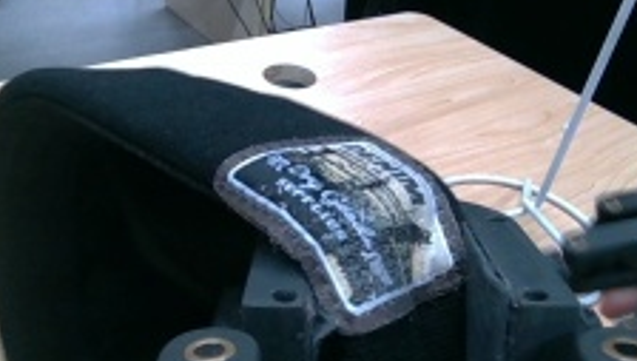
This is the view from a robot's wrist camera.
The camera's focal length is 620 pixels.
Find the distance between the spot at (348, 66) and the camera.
60.2 cm
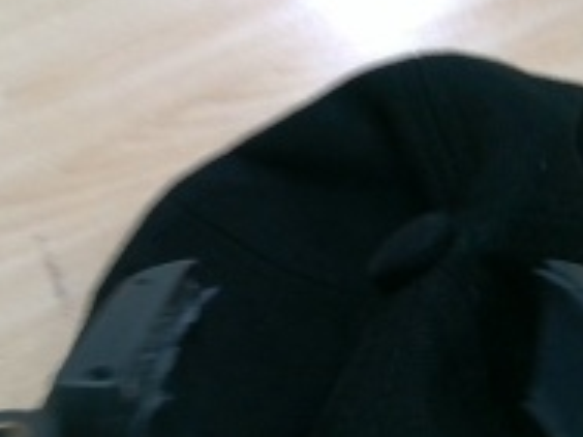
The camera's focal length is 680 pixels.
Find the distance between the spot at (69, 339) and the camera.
21.5 cm
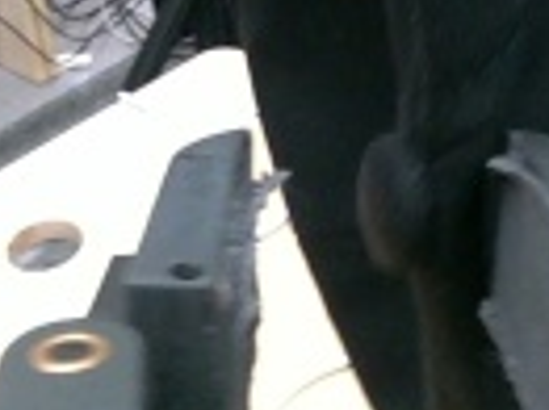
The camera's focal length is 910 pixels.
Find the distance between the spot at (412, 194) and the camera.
11.1 cm
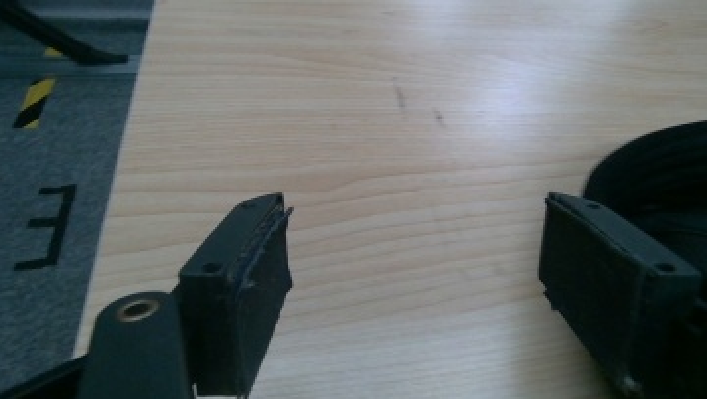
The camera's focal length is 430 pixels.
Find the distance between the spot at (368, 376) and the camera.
15.7 cm
